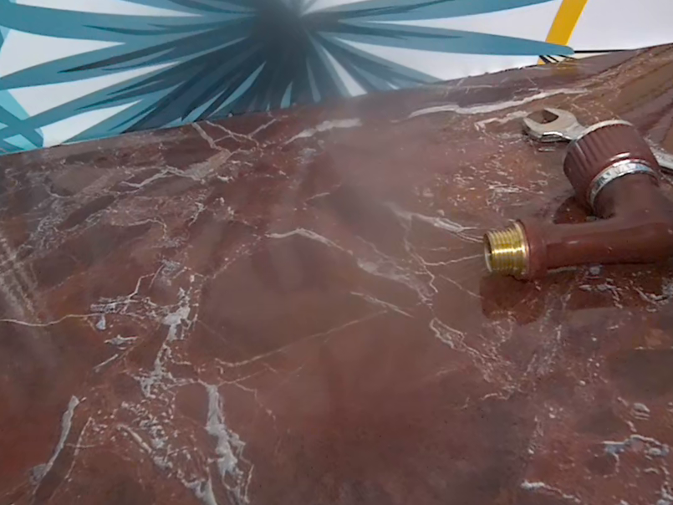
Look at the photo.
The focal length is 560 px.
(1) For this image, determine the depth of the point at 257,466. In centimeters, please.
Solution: About 22 cm
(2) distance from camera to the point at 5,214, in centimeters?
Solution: About 36 cm
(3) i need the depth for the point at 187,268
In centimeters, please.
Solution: About 31 cm
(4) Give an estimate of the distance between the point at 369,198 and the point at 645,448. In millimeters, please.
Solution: About 177 mm
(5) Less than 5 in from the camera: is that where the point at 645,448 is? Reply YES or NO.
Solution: NO
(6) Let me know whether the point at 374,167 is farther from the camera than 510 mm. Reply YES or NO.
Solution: NO
